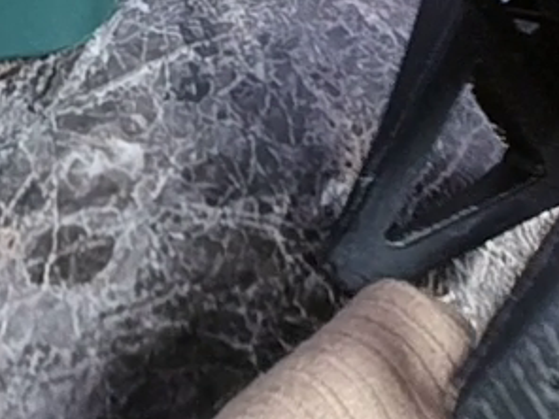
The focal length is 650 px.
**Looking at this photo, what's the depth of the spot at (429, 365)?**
11.2 centimetres.

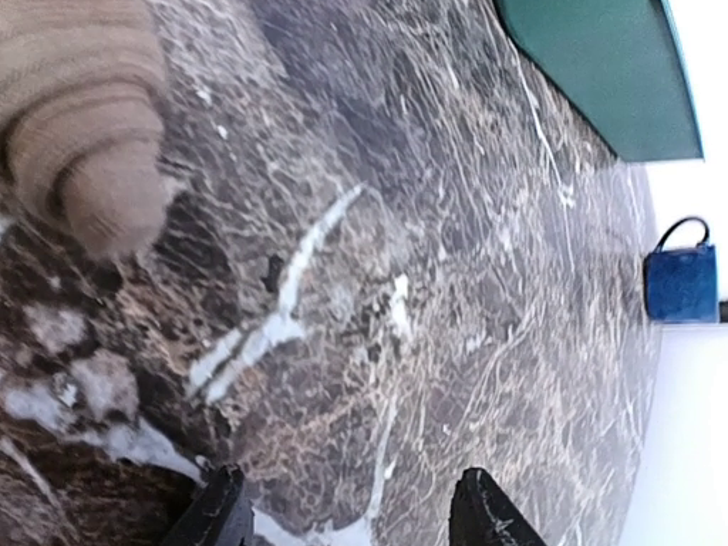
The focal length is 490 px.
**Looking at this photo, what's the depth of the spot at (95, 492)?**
7.3 centimetres.

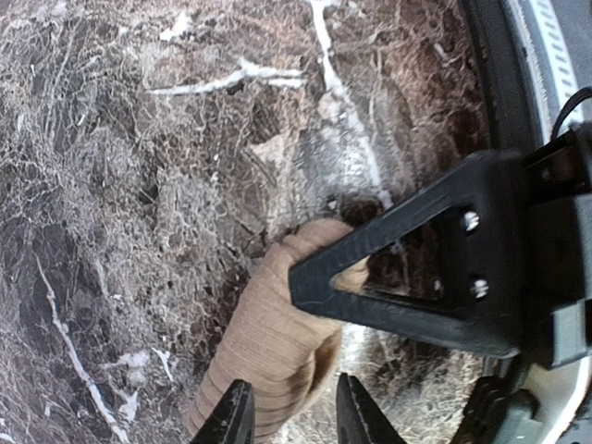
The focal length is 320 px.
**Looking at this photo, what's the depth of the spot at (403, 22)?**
14.8 centimetres.

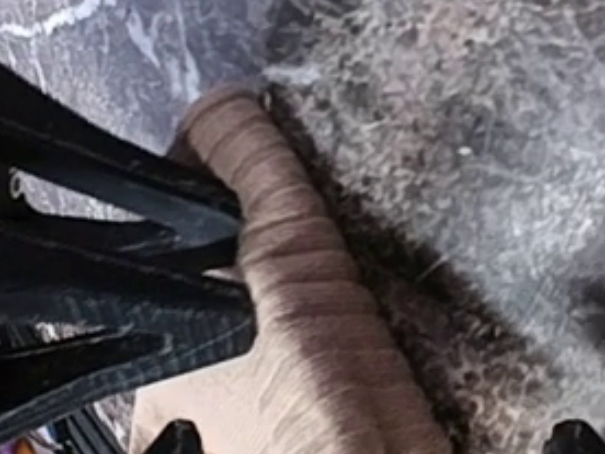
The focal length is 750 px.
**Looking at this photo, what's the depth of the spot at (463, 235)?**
11.0 centimetres.

